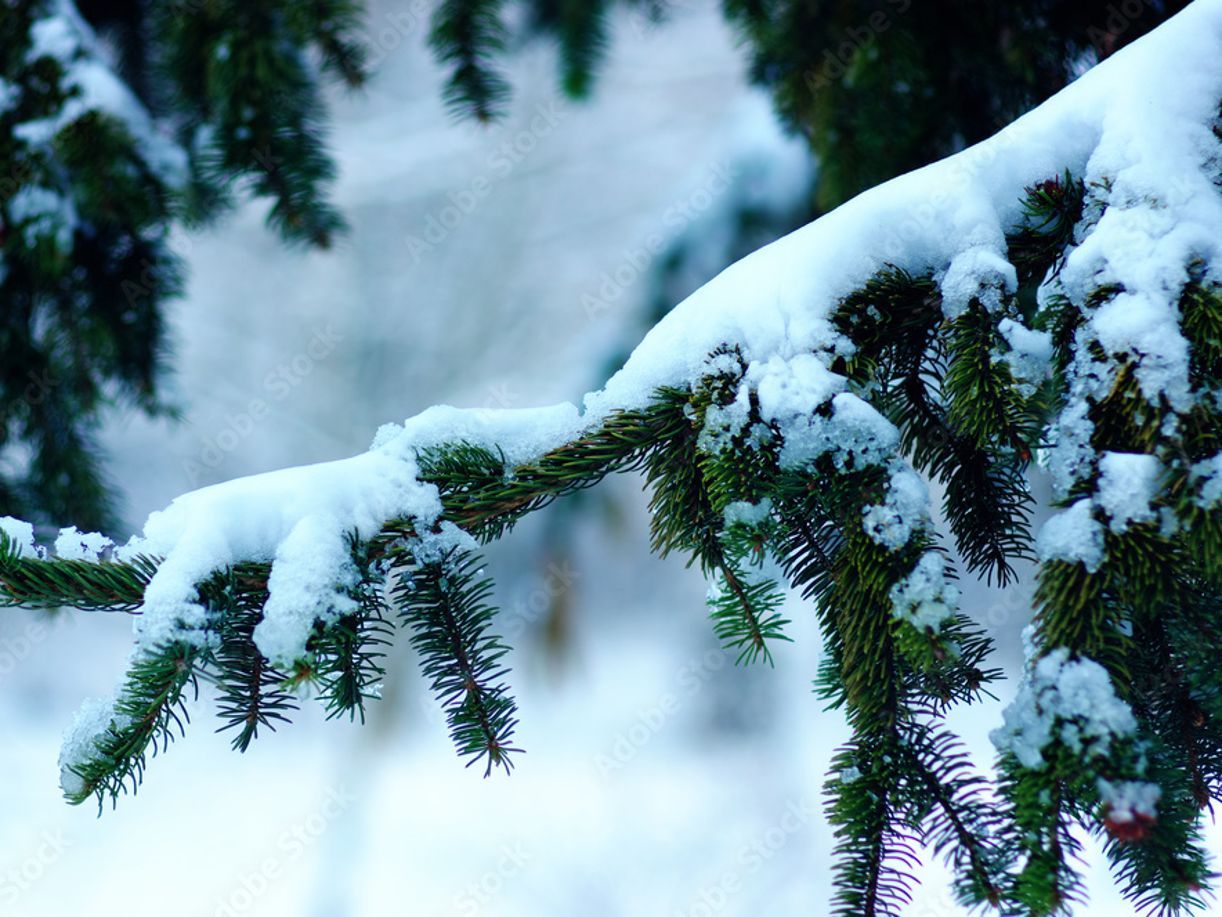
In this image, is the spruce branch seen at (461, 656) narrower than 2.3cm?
No

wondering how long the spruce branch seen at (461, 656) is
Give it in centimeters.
Approximately 9.0cm

